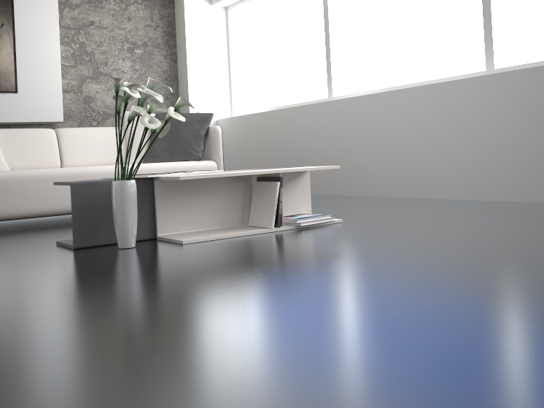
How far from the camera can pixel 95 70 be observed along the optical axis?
7316mm

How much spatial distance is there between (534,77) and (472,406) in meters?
3.48

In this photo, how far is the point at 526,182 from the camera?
411cm

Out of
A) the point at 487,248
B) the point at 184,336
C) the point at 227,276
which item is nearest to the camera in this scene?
the point at 184,336

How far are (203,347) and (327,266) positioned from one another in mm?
910

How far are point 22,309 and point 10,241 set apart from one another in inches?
74.0

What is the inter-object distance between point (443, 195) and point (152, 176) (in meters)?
2.43

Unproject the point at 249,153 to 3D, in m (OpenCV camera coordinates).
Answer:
(-0.26, -0.57, 7.21)

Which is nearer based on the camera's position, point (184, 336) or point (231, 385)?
point (231, 385)

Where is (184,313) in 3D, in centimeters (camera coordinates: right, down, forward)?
(-22, 28, 168)

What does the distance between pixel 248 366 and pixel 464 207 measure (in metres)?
3.06

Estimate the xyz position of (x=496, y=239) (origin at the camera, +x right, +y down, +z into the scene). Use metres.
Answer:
(0.92, 0.14, 2.61)

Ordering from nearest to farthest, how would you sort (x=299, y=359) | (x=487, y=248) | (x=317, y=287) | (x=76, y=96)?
1. (x=299, y=359)
2. (x=317, y=287)
3. (x=487, y=248)
4. (x=76, y=96)

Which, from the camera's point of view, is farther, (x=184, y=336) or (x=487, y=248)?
(x=487, y=248)

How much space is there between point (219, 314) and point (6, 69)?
19.0ft

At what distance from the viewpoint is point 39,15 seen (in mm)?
6713

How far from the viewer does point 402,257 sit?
91.1 inches

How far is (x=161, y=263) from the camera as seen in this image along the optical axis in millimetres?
2525

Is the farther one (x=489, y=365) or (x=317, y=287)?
(x=317, y=287)

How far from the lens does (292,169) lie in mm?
3368

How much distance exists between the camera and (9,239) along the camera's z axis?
374 cm

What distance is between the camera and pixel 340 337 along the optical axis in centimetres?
137

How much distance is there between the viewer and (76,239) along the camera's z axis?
10.2ft
